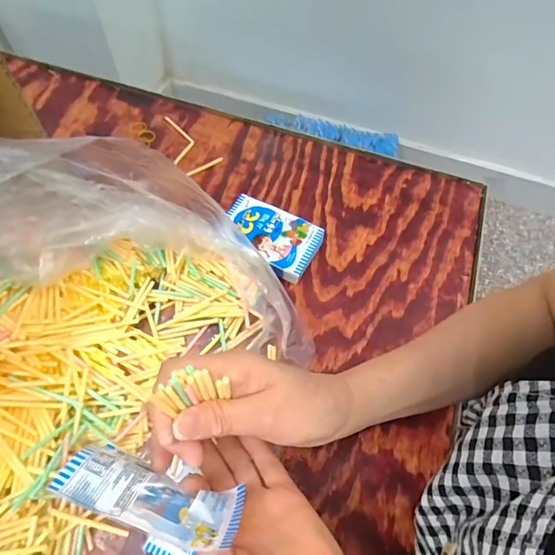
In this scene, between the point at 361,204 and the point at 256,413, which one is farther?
the point at 361,204

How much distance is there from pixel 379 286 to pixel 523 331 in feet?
0.53

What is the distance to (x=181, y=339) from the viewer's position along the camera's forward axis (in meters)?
0.42

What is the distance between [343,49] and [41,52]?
76.3 cm

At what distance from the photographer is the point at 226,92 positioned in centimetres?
131.0

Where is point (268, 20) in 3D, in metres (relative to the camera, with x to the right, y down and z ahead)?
(-0.021, -0.617, 1.020)

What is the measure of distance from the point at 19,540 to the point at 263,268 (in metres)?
0.28

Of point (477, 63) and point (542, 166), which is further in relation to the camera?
point (542, 166)

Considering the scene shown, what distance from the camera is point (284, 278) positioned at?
1.503ft

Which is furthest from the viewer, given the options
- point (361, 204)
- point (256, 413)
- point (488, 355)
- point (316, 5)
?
point (316, 5)

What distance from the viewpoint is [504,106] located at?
1061 mm

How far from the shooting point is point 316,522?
0.25 meters

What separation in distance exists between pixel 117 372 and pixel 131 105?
38.2 centimetres

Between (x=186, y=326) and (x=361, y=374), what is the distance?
20.1 cm

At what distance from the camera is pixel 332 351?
1.402 feet

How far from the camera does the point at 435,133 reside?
4.034 feet

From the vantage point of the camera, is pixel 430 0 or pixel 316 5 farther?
pixel 316 5

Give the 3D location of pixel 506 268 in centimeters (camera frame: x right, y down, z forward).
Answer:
(64.5, -2.5, 119.6)

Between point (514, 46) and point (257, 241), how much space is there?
2.436ft

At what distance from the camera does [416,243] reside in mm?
502

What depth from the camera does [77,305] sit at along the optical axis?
0.41 m

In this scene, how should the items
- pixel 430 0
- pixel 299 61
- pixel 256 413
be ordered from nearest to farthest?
pixel 256 413 → pixel 430 0 → pixel 299 61

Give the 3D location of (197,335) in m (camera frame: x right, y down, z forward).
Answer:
(-0.080, 0.058, 0.423)
